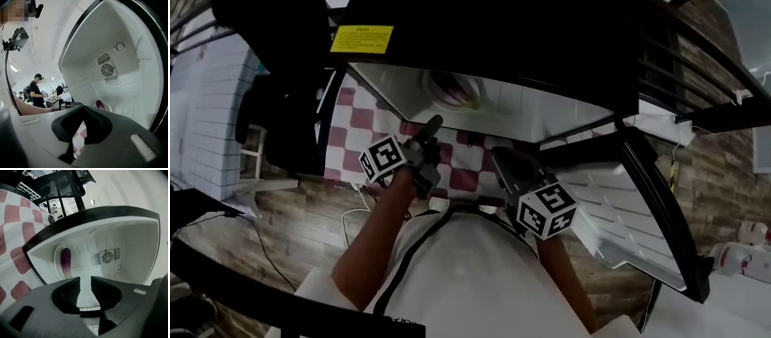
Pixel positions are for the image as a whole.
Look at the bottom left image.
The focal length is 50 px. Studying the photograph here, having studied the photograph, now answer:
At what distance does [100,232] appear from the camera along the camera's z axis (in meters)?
0.27

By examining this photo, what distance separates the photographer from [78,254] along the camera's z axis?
32.3 centimetres

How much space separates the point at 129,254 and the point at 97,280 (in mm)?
321

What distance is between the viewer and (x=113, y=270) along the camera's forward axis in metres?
0.37

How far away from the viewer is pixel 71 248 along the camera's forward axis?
1.015 ft

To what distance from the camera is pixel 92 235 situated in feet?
0.91

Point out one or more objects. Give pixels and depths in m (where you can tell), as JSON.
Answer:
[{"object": "eggplant", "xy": [65, 262], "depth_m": 0.216}, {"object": "fridge", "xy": [135, 252]}, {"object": "red-and-white checked cloth", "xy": [7, 236]}, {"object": "white plate", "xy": [57, 256], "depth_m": 0.211}]

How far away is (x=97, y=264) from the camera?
1.144ft

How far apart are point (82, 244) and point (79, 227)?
0.730ft

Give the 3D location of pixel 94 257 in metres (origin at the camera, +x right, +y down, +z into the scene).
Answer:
(0.072, 0.026, 0.330)

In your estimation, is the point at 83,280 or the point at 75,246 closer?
the point at 75,246

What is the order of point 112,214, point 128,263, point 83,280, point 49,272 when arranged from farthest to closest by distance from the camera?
point 83,280, point 128,263, point 49,272, point 112,214

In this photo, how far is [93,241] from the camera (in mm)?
290

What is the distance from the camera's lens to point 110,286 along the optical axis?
0.169ft

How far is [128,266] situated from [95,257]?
0.820 ft

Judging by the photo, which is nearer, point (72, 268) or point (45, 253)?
point (45, 253)

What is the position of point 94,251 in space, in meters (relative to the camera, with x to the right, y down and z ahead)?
(0.064, -0.016, 0.313)

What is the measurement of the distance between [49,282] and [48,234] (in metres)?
0.16
